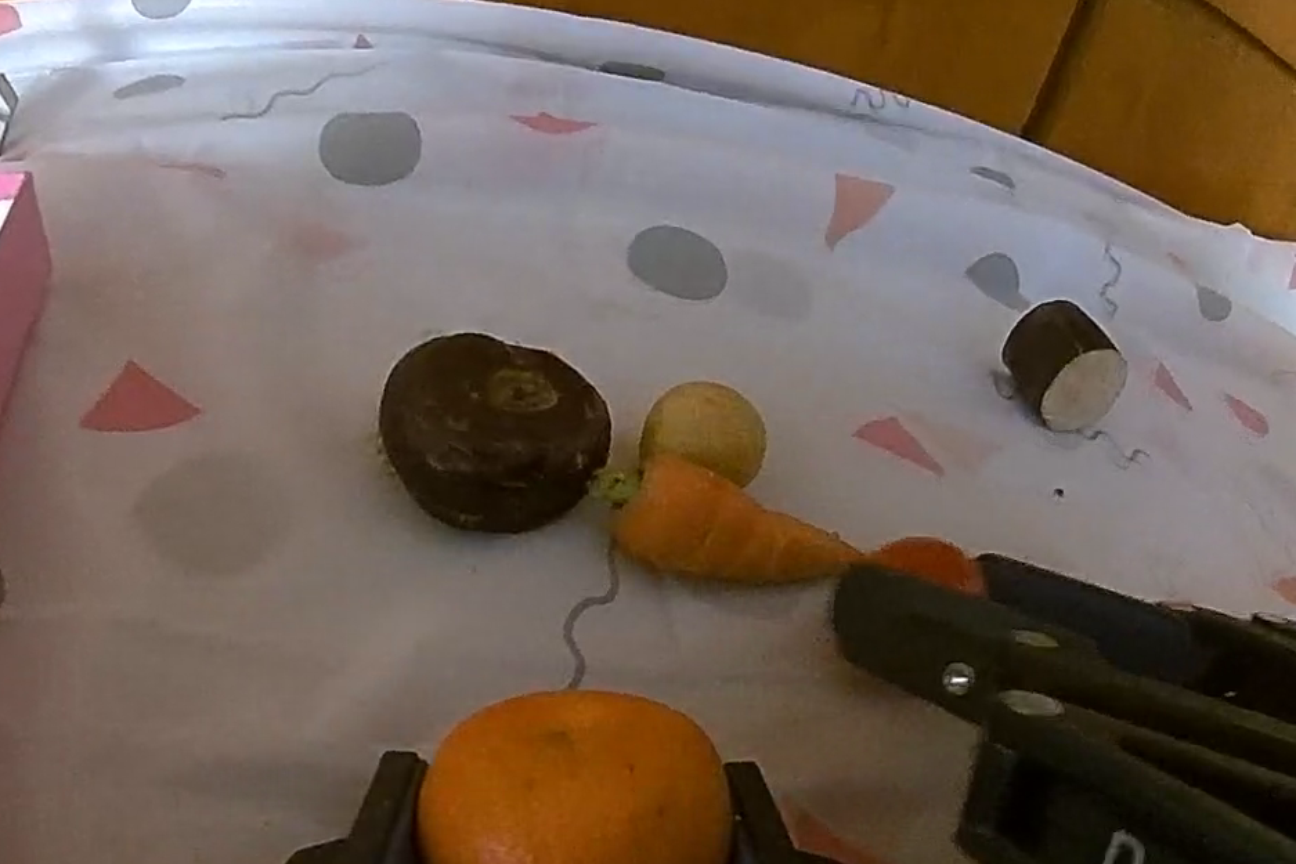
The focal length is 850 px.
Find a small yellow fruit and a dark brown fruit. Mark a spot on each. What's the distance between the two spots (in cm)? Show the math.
Small yellow fruit: pixel (703, 420), depth: about 16.5 cm
Dark brown fruit: pixel (495, 433), depth: about 14.9 cm
Gap in the image plane: about 4.0 cm
Depth gap = 16.5 - 14.9 = 1.6 cm
Distance = sqrt(gap in the image plane^2 + depth gap^2) = sqrt(4.0^2 + 1.6^2) = 4.3 cm
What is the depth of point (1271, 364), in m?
0.31
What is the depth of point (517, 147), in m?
0.23
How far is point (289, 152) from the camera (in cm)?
22.2
